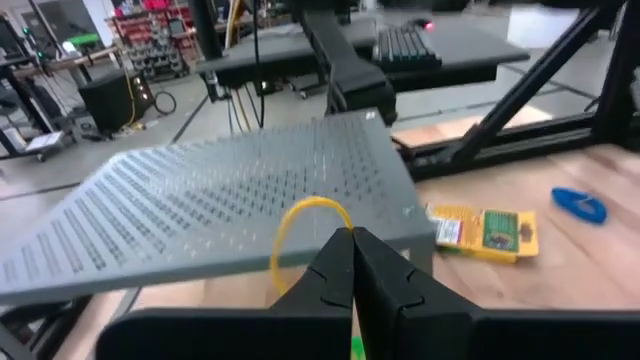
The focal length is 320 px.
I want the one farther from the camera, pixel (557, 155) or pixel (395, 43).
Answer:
It would be pixel (395, 43).
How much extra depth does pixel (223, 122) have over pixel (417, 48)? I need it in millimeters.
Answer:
Close to 2668 mm.
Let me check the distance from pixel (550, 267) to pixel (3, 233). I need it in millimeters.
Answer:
They're about 3201 mm apart.
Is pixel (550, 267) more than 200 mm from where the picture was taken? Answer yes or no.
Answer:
Yes
